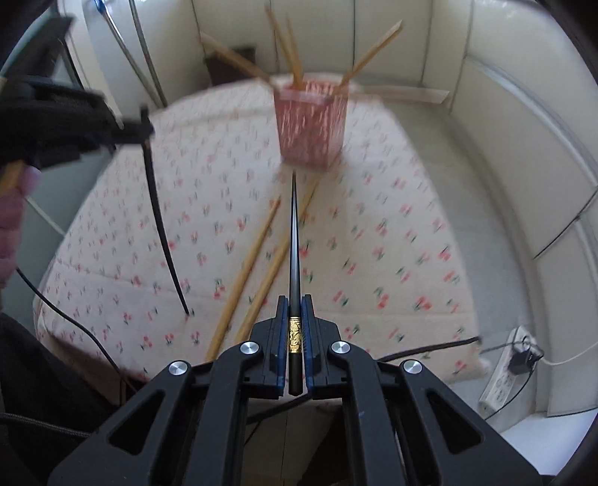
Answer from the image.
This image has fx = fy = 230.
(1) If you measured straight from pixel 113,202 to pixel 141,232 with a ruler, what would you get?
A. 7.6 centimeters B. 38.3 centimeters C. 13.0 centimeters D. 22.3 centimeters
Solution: C. 13.0 centimeters
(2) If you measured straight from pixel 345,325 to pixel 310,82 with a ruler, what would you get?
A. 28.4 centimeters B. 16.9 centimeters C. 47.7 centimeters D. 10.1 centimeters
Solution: A. 28.4 centimeters
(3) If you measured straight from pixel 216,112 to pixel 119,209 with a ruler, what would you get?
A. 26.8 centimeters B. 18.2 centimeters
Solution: A. 26.8 centimeters
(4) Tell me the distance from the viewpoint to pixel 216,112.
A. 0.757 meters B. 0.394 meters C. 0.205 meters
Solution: B. 0.394 meters
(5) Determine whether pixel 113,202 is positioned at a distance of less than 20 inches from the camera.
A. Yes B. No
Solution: A. Yes
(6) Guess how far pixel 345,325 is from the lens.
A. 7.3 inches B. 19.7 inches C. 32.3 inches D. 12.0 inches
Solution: A. 7.3 inches
